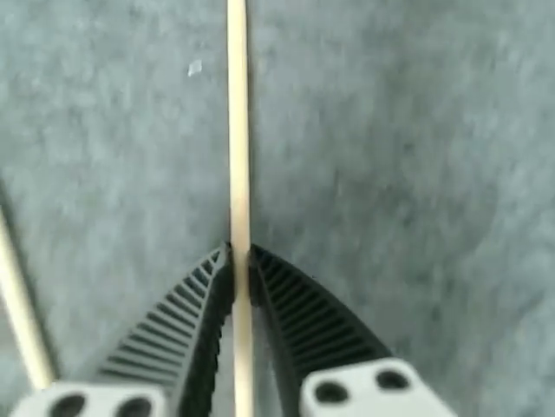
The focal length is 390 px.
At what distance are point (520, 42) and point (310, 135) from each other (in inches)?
3.43

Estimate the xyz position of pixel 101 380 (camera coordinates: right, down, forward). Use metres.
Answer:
(-0.035, 0.034, 0.078)

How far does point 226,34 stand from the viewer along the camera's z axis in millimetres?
132

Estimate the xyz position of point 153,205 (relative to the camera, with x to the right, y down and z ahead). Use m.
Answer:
(-0.041, -0.001, 0.130)

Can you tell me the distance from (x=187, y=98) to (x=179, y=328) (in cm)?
7.6

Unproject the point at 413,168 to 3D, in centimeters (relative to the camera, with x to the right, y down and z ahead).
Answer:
(4.9, -1.5, 14.1)

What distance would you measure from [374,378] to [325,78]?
0.099 m

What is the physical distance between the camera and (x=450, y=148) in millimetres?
143

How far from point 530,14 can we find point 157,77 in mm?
138

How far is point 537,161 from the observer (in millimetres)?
147

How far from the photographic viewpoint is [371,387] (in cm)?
7.3

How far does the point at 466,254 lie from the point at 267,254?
0.077m

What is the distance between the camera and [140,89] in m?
0.129

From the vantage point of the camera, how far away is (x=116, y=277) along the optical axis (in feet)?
0.425

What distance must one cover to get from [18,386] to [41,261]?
0.042 metres

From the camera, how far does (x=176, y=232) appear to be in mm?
131

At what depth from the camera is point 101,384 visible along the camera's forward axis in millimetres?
77

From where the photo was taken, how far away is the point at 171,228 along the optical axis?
0.131 m
